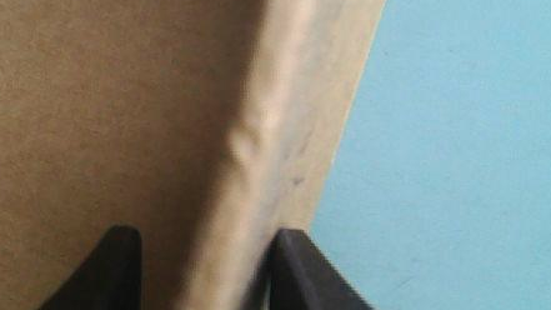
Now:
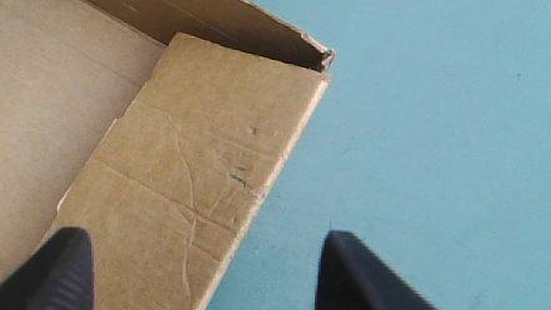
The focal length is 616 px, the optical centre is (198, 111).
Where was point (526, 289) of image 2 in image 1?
out of view
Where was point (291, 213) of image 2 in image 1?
out of view
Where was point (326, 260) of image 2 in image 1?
on the gripper
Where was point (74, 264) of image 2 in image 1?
on the gripper
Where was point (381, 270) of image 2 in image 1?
on the gripper
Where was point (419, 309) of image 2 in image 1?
on the gripper
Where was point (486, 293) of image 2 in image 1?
out of view
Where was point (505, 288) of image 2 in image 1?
out of view
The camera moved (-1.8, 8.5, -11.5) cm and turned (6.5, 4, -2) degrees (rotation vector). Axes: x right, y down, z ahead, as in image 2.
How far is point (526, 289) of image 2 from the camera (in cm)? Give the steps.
In image 1: out of view, so can't triangulate
Depth by eye ≈ 36.9 cm
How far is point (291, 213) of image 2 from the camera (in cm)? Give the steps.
In image 1: out of view, so can't triangulate
Depth by eye ≈ 37.4 cm
